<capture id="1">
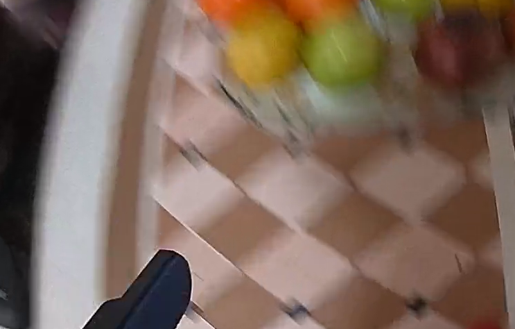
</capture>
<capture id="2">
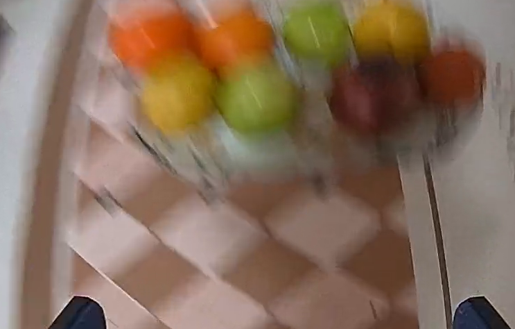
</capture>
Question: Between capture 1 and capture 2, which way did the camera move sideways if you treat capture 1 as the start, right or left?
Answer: right

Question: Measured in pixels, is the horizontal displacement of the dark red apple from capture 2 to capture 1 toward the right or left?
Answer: right

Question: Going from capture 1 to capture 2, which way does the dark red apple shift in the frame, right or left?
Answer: left

